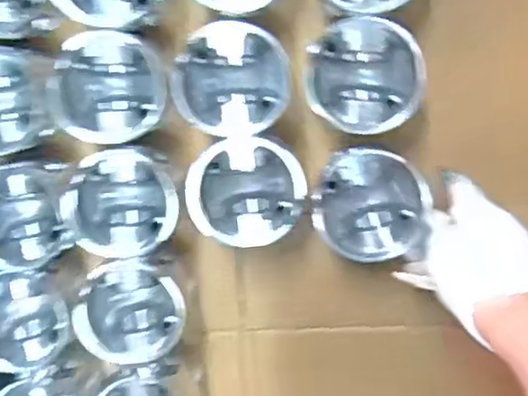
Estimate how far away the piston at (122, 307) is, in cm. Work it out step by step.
Opposite edges: (71, 313), (186, 313)
Real size ≈ 10.0 cm
Apparent size = 186 - 71 = 115 px
Focal length ≈ 690 px
Depth = focal length × real size / apparent size = 690 × 10.0 / 115 = 60.0 cm
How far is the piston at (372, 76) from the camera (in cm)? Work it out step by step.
Opposite edges: (304, 76), (426, 76)
Real size ≈ 9.8 cm
Apparent size = 426 - 304 = 122 px
Depth = focal length × real size / apparent size = 690 × 9.8 / 122 = 55.4 cm
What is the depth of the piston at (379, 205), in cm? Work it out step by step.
Opposite edges: (311, 205), (432, 205)
Real size ≈ 10.1 cm
Apparent size = 432 - 311 = 121 px
Depth = focal length × real size / apparent size = 690 × 10.1 / 121 = 57.6 cm
